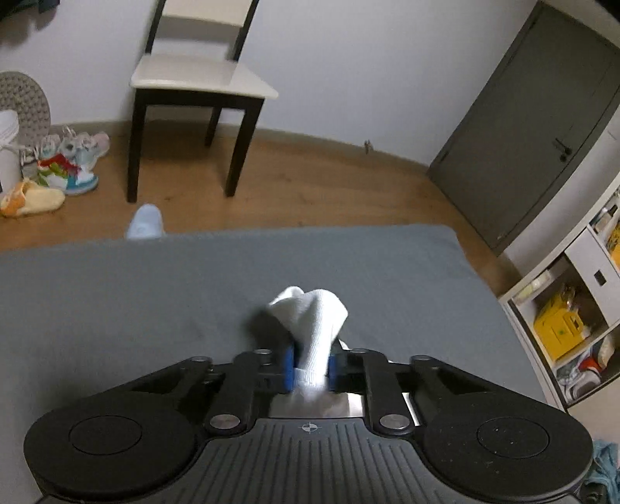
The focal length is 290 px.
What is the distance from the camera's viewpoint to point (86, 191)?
735 millimetres

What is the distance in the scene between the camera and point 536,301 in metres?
1.369

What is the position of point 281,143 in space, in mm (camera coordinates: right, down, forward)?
(-132, -664, 1396)

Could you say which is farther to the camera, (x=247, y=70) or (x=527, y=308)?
(x=527, y=308)

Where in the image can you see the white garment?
(316,330)

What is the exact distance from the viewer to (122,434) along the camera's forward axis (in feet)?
0.159

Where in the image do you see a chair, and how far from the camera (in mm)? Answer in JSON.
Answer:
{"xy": [193, 85], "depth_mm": 582}

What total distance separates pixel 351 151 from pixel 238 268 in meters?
1.604

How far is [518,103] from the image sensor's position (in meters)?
1.314

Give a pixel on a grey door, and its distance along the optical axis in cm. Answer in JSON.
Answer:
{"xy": [534, 128], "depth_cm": 127.7}

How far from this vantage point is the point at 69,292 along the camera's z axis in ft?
0.446

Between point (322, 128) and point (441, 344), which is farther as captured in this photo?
point (322, 128)

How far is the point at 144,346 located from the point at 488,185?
6.958ft

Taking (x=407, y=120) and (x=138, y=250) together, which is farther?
(x=407, y=120)

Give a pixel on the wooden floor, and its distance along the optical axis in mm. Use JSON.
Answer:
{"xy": [310, 186], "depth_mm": 1240}

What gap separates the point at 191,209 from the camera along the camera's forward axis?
0.886m

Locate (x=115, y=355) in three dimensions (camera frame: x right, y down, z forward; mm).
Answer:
(-106, 46, 132)

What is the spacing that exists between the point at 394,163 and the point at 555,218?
1.161 metres

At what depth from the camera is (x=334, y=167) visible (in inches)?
57.09

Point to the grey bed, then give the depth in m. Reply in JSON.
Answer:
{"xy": [154, 302], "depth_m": 0.160}

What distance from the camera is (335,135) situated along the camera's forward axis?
146.5cm

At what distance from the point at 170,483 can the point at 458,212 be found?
221.0 centimetres
